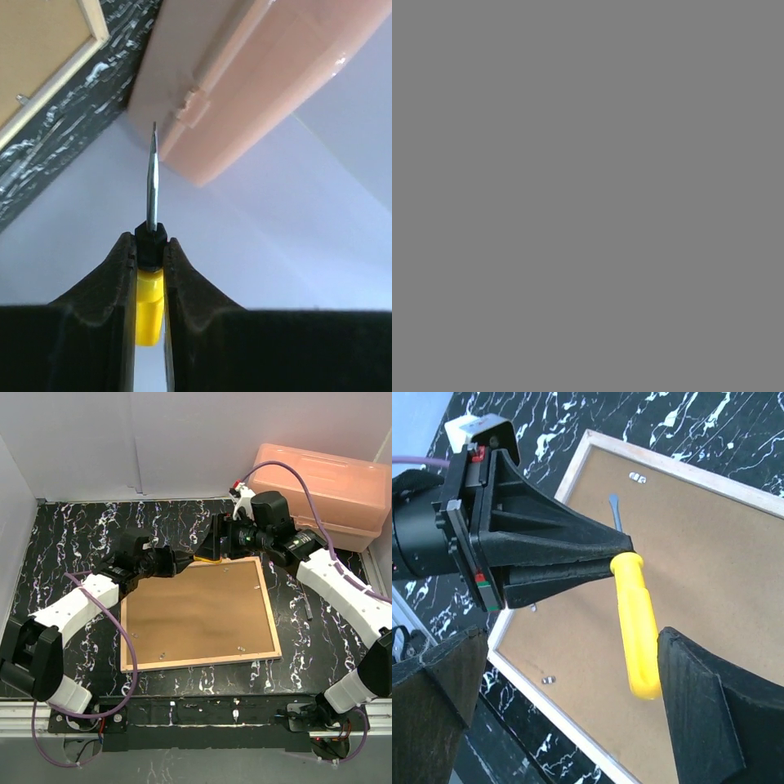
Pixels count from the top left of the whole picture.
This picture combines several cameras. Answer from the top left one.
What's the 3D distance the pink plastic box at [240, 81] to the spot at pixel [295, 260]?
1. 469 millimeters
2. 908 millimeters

1.

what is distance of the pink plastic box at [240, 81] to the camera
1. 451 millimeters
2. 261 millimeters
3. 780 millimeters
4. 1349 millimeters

1.

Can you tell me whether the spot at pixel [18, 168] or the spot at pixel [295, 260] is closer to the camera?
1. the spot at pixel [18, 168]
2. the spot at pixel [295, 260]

1.

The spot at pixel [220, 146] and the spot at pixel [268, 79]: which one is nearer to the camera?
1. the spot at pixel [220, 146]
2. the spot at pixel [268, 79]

2.

